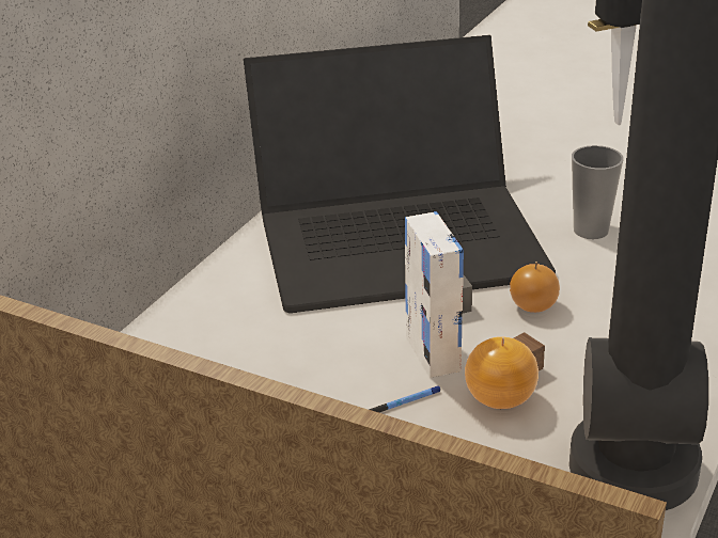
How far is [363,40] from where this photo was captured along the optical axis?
225.2cm

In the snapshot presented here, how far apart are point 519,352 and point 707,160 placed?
0.365m

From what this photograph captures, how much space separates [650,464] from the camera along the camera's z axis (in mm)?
1204

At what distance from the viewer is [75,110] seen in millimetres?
1564

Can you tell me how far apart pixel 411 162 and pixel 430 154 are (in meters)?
0.029

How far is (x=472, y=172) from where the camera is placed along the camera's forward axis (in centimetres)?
175.1

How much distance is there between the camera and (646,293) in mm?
1097

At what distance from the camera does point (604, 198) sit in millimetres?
1609

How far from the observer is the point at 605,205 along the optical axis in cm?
161.8

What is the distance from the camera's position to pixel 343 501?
1.029 m

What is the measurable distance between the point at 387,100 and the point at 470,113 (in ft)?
0.407

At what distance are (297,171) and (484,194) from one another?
273 mm

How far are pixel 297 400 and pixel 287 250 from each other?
64.3 centimetres

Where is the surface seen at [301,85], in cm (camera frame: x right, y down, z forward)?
(-8.1, -26.0, 170.5)

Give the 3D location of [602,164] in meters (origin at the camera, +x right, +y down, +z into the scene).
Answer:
(0.334, -0.143, 1.644)

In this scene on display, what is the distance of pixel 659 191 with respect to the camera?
1.041 metres

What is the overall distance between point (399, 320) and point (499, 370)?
0.742 feet

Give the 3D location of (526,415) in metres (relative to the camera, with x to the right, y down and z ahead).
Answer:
(0.187, 0.164, 1.340)
